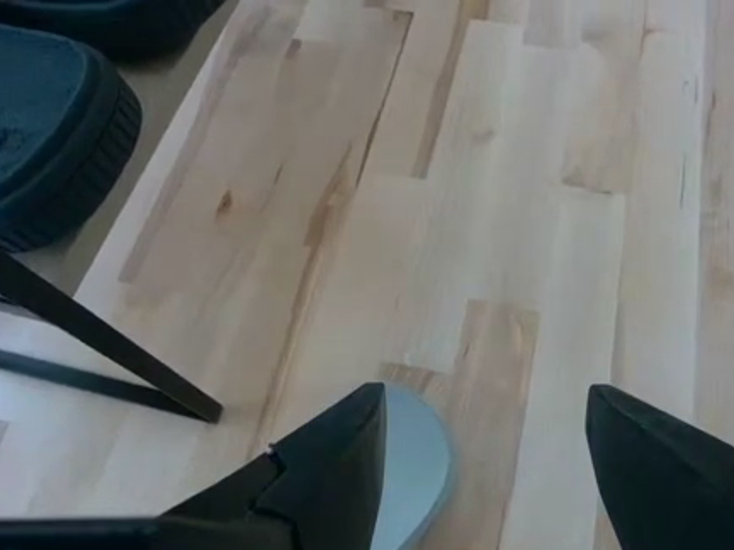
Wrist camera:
what correction lines the end effector up with the dark slide near column 16, row 116? horizontal and vertical
A rough figure will do.
Answer:
0.13 metres to the left and 0.05 metres up
How far in front of the end effector tip, along its axis, is the light grey slide near column 420, row 460? A rough figure will do.
Answer:
0.13 metres
how much further forward from fingertips to the dark slide near column 16, row 116
A rough figure will do.
Answer:
0.07 metres
